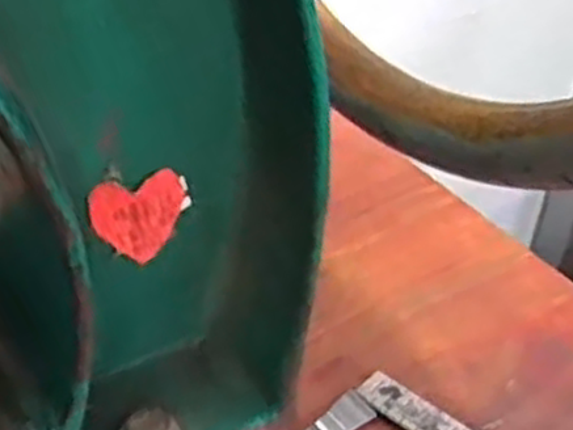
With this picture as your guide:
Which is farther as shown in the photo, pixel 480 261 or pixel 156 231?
pixel 480 261

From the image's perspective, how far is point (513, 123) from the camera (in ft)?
1.060

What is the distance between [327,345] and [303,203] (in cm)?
13.4

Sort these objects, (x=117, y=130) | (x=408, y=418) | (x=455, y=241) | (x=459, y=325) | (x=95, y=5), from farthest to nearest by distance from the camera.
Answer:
(x=455, y=241)
(x=459, y=325)
(x=408, y=418)
(x=117, y=130)
(x=95, y=5)

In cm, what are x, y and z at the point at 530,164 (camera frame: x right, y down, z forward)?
(8.4, -1.7, 31.8)

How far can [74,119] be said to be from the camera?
12.55 inches

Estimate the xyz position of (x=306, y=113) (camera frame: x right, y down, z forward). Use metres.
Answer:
(0.007, -0.036, 0.329)

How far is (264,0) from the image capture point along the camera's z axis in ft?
1.022

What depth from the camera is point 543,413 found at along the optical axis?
43.5 centimetres

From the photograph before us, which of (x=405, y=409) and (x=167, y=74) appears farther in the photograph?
(x=405, y=409)

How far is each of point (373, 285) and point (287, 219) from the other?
0.151 metres

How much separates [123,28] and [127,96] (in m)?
0.027

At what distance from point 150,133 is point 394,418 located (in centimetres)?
17.7

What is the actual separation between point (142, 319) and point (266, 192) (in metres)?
0.090

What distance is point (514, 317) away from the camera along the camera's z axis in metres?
0.481

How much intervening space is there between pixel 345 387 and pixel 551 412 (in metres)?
0.098

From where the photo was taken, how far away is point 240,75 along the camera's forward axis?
352 mm

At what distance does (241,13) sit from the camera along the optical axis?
0.329 metres

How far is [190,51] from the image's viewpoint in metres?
0.337

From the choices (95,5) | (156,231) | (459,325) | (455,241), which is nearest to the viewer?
(95,5)

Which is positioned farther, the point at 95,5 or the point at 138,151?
the point at 138,151

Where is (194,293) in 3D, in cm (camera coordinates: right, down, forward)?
(-4.1, 3.5, 41.2)

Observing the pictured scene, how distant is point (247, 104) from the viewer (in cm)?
35.7
